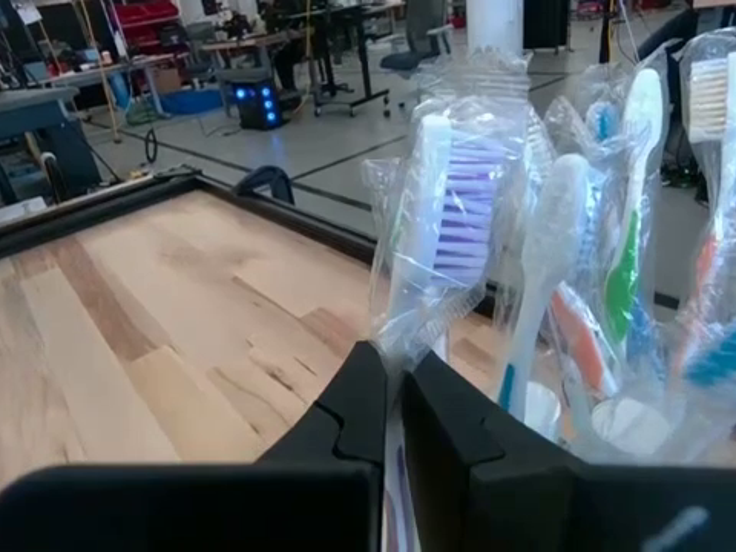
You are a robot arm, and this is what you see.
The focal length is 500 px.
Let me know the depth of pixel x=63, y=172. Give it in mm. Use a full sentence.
The camera depth at pixel x=63, y=172 is 1418 millimeters.
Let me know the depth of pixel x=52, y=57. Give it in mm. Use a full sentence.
The camera depth at pixel x=52, y=57 is 4906 millimeters.
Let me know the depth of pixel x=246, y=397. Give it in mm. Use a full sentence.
The camera depth at pixel x=246, y=397 is 329 millimeters.
